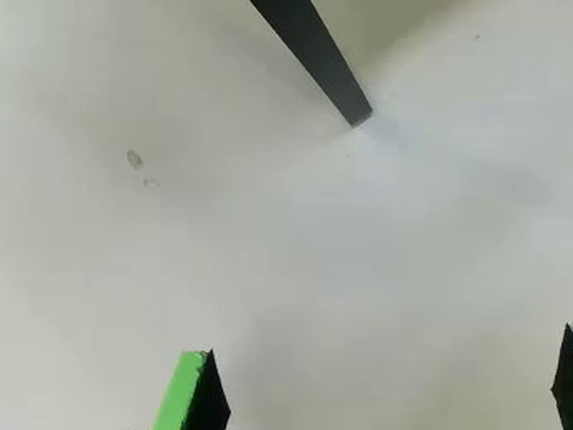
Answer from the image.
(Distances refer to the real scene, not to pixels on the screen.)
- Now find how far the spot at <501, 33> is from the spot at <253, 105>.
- The vector from the spot at <253, 105> to the spot at <501, 33> has a length of 10.9 centimetres.
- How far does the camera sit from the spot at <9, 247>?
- Looking through the camera, the spot at <9, 247> is about 28.0 centimetres away.
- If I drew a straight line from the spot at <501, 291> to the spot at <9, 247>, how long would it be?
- Taking depth into account, the spot at <501, 291> and the spot at <9, 247> are 23.1 centimetres apart.
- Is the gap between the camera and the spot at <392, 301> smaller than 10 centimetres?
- No.
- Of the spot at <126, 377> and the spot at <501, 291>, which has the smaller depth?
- When the spot at <126, 377> and the spot at <501, 291> are compared by distance to the camera, the closer is the spot at <501, 291>.
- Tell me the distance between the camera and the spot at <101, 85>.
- Looking through the camera, the spot at <101, 85> is about 27.1 centimetres away.
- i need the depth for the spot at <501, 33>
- The range from the camera to the spot at <501, 33> is 22.8 centimetres.
